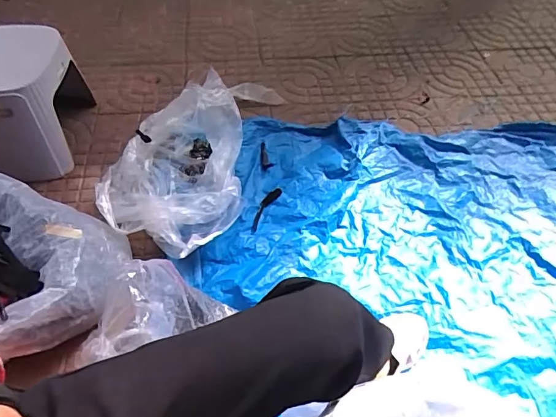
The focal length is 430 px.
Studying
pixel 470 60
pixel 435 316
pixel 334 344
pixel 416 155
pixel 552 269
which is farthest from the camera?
pixel 470 60

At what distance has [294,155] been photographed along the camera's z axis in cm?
116.9

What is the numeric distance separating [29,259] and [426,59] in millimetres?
1369

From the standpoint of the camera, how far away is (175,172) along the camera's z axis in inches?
40.43

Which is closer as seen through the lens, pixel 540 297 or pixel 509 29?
pixel 540 297

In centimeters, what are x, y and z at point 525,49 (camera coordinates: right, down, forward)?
(89.4, -57.5, 160.2)

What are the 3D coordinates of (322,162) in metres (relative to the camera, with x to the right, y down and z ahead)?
(0.111, -0.117, 1.101)

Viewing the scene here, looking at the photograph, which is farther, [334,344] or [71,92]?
[71,92]

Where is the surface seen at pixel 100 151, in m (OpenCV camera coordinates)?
(-0.469, -0.150, 1.128)

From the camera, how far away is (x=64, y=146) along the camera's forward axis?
1.045 metres

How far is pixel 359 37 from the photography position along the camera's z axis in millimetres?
1585

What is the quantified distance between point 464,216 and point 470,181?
12.3cm

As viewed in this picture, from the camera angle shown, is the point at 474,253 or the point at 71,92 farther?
the point at 71,92

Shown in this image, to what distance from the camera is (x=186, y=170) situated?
3.563 feet

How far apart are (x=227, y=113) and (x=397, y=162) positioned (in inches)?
18.07

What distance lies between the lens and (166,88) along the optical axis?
1.283m

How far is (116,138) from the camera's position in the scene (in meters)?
1.202

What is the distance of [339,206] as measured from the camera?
1.024 meters

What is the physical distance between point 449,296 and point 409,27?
1127 mm

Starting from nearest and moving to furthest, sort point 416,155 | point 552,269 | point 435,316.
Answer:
point 435,316 < point 552,269 < point 416,155

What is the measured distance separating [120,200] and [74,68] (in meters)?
0.550

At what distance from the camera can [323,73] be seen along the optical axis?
1413 mm

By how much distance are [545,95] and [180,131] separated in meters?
1.160
